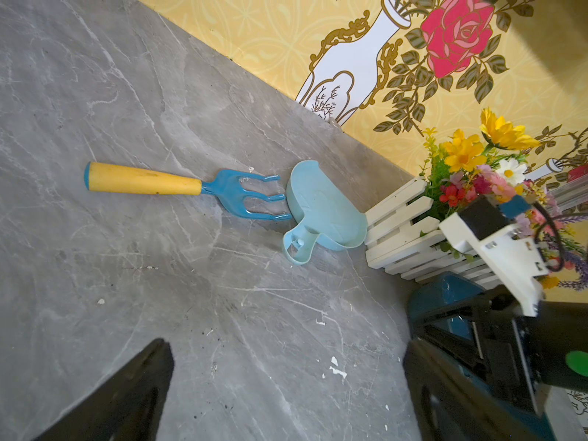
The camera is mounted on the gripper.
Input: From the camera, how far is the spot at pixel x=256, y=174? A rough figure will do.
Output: Depth: 35 cm.
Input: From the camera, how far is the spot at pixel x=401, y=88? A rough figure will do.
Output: Depth: 51 cm.
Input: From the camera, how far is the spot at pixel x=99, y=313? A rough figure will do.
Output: Depth: 19 cm.
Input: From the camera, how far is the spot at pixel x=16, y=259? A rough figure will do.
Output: Depth: 18 cm.
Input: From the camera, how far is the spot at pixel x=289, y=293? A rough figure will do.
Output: Depth: 29 cm.
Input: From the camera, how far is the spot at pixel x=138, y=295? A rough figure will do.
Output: Depth: 21 cm.
